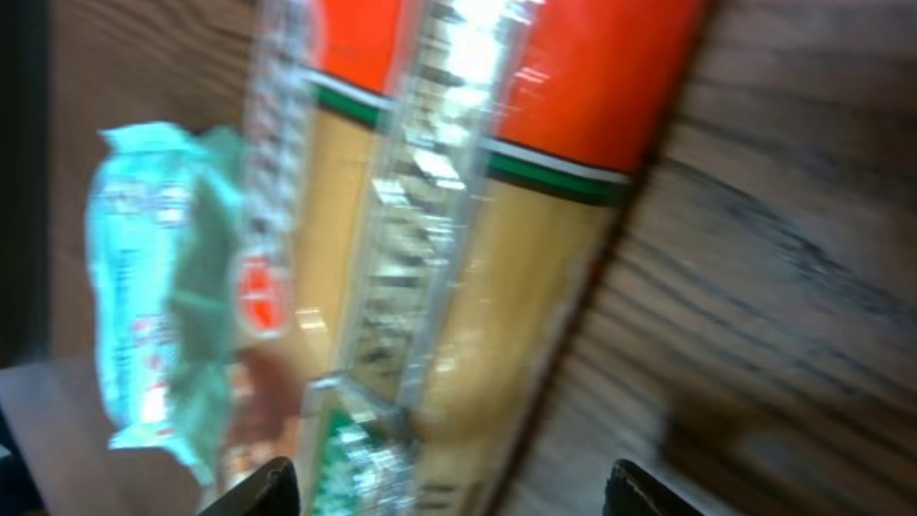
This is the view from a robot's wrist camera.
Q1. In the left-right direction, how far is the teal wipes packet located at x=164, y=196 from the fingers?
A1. Left: 8.8 cm.

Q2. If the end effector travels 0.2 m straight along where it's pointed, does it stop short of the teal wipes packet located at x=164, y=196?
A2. No.

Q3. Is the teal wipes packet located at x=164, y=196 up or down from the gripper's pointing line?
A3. Up.

